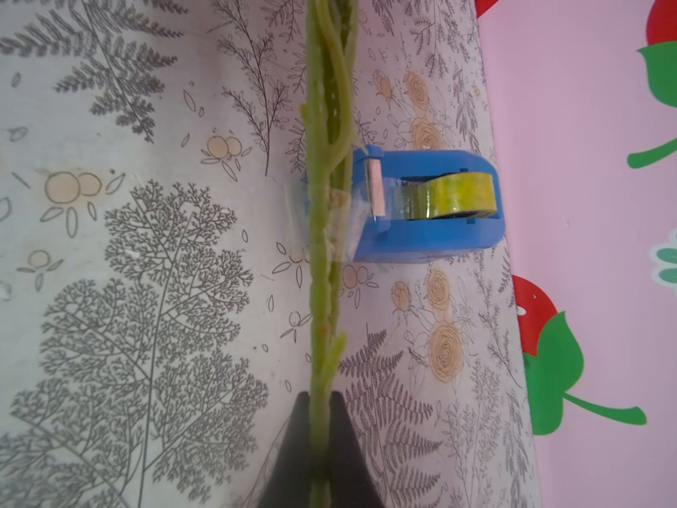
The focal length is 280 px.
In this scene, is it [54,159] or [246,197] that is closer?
[54,159]

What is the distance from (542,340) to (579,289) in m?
0.058

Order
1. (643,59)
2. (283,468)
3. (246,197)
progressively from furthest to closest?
(643,59), (246,197), (283,468)

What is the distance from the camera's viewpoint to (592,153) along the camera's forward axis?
272 mm

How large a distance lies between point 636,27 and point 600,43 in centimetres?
2.2

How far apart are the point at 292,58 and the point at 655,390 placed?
357mm

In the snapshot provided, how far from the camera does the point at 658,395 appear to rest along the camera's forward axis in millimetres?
244

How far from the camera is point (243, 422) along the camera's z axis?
12.6cm

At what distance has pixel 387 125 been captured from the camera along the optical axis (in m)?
0.207

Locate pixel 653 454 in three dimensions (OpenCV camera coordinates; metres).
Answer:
(0.250, 0.149, 0.246)

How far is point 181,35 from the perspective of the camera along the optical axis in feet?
0.418

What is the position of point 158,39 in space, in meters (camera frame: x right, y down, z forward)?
(-0.081, -0.090, 0.121)

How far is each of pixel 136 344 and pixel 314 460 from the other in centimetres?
8.0

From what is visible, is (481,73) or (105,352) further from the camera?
(481,73)

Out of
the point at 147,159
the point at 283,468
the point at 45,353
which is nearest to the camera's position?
the point at 283,468

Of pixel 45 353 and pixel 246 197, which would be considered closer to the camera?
pixel 45 353

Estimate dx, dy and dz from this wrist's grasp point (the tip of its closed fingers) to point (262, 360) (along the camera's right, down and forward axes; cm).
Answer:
(-3.1, -0.2, 3.8)

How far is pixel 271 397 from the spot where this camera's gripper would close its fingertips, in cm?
4.9

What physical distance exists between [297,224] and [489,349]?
0.201 m

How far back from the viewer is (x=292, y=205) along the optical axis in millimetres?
153

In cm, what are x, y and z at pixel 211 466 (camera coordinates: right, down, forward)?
(-5.3, 8.2, 11.6)

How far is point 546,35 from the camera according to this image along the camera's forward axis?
0.973 ft

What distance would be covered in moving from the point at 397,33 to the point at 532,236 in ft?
0.747

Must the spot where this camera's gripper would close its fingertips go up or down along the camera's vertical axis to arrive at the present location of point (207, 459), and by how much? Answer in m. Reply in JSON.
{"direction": "down", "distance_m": 0.030}

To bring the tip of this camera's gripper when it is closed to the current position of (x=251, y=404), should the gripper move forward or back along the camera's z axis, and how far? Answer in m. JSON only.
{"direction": "forward", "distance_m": 0.033}

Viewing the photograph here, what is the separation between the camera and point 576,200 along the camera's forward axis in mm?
282

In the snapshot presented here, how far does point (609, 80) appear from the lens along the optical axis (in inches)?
10.33
